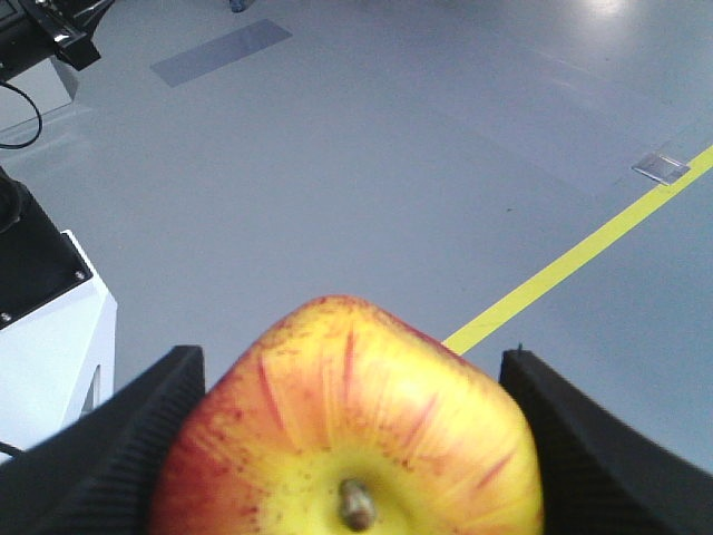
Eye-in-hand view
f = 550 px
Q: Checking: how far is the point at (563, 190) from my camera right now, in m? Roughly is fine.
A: Around 1.64 metres.
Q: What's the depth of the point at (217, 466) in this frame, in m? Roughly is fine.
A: 0.09 metres from the camera.
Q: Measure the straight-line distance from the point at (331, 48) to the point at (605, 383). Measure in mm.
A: Estimated: 1786 millimetres.
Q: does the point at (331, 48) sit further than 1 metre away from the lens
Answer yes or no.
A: yes
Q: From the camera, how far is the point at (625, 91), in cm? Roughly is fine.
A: About 195 centimetres.
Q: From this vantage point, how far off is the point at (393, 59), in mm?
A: The camera is 2281 millimetres from the point at (393, 59).
